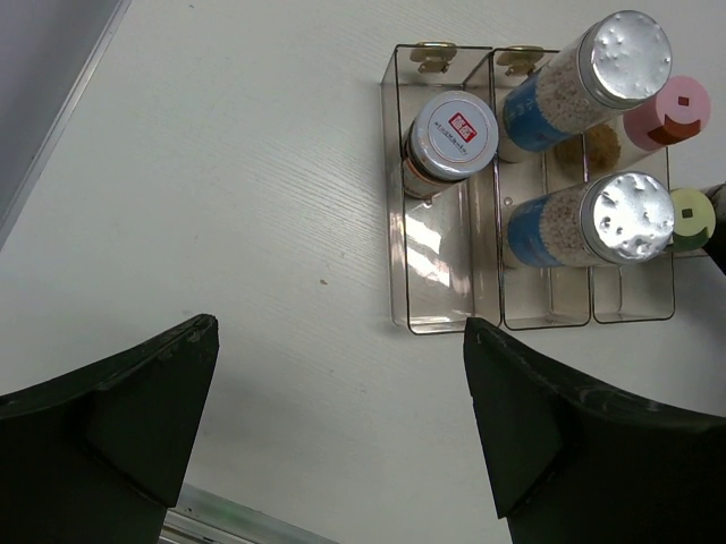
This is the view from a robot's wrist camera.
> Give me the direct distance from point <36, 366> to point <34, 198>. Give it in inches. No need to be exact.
5 inches
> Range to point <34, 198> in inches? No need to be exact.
14 inches
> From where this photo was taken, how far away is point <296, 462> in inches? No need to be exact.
15 inches
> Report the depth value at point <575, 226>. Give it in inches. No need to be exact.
11 inches
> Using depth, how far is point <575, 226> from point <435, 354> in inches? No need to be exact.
7 inches
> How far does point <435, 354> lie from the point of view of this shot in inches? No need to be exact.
16 inches
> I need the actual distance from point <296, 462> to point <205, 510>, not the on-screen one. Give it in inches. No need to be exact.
3 inches
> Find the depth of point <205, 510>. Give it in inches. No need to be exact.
15 inches
